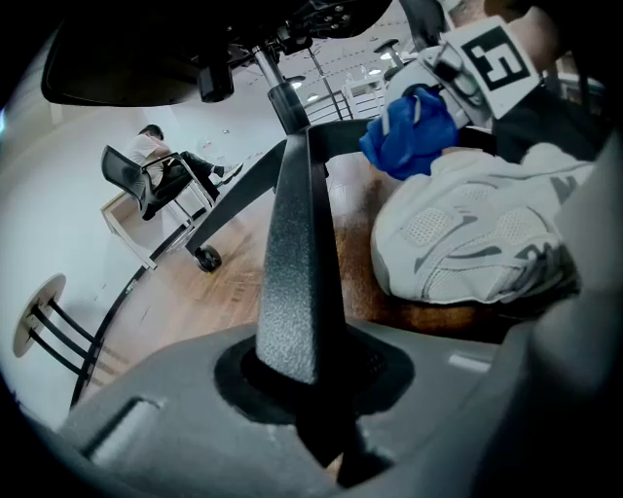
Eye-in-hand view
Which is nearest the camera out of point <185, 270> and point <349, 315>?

Point <349, 315>.

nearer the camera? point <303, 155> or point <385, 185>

Point <303, 155>.

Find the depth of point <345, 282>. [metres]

0.169 m.

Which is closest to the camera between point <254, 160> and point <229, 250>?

Point <229, 250>.

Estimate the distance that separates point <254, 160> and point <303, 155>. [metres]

3.327 m.

